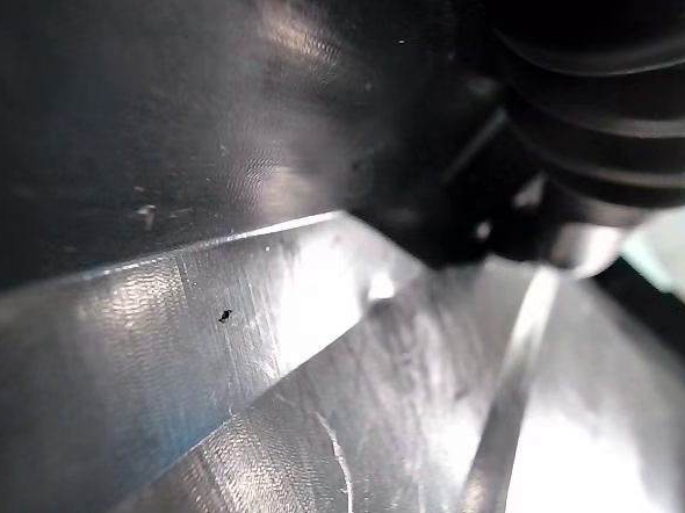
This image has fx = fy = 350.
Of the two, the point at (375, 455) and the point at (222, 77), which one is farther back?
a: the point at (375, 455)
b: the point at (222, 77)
a: the point at (375, 455)
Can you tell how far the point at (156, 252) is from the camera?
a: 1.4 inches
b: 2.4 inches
b: 2.4 inches
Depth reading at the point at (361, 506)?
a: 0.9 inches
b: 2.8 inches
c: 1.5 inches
b: 2.8 inches
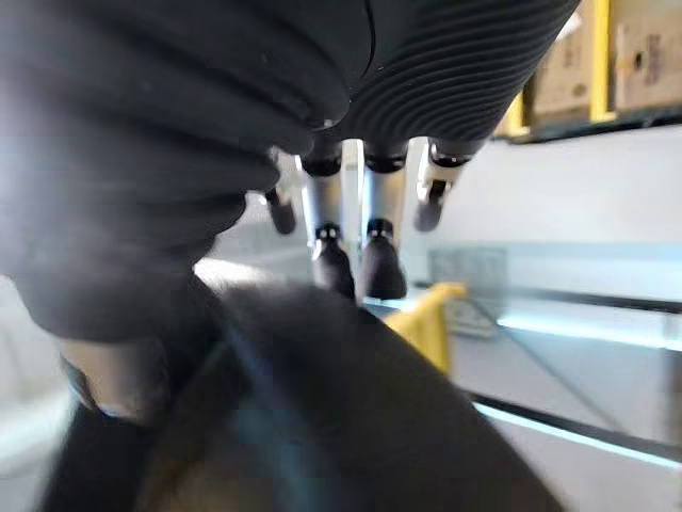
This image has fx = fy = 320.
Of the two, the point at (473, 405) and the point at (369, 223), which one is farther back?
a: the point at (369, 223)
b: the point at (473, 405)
a: the point at (369, 223)
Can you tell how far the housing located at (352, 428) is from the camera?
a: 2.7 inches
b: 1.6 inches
a: 2.7 inches
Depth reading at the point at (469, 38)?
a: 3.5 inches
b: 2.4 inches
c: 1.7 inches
b: 2.4 inches
